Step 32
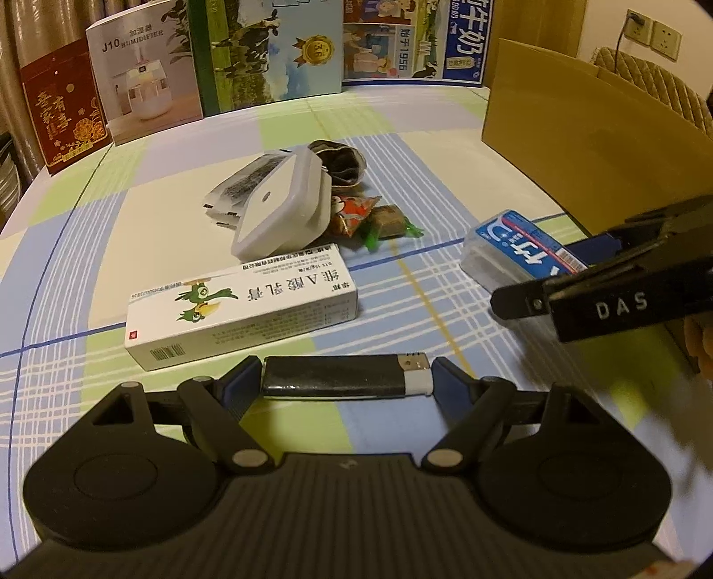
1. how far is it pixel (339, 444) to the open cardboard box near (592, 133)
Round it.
29 centimetres.
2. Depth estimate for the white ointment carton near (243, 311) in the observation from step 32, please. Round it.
16 centimetres.
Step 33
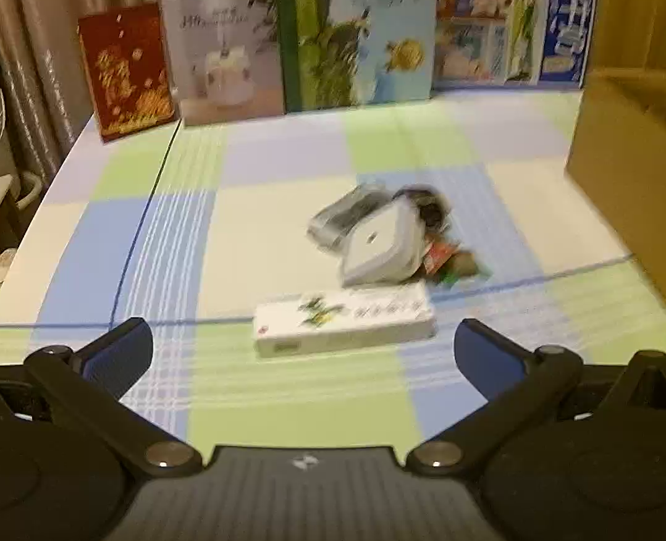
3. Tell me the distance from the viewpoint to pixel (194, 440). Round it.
28 centimetres.
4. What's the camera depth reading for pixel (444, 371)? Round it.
31 centimetres.
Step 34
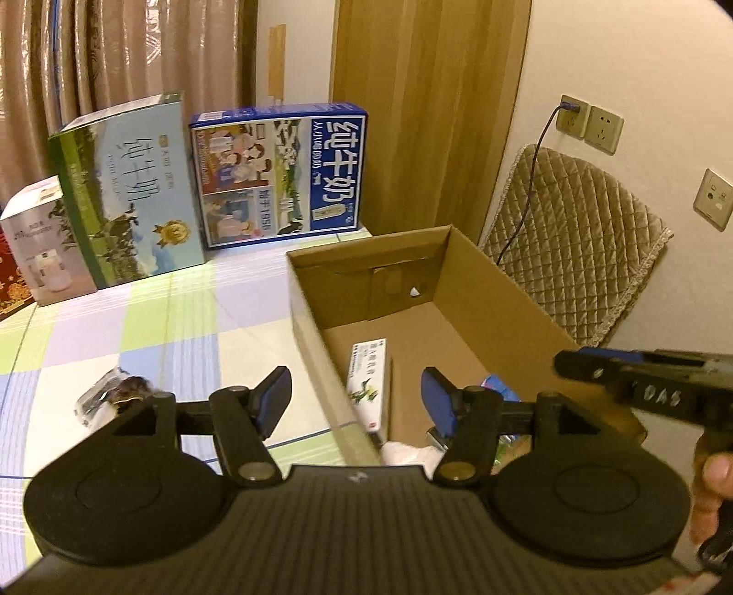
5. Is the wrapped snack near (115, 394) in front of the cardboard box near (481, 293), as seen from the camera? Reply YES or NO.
YES.
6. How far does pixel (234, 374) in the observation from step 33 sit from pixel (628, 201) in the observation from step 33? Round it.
38 centimetres.
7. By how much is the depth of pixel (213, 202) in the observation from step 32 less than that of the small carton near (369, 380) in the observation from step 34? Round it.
13 centimetres.
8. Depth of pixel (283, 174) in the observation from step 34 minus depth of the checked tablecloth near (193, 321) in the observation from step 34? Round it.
9 centimetres.
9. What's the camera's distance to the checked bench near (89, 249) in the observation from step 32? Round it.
22 centimetres.
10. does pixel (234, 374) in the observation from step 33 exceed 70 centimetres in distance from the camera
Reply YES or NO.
NO.
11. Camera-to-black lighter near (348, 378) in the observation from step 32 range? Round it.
15 centimetres.
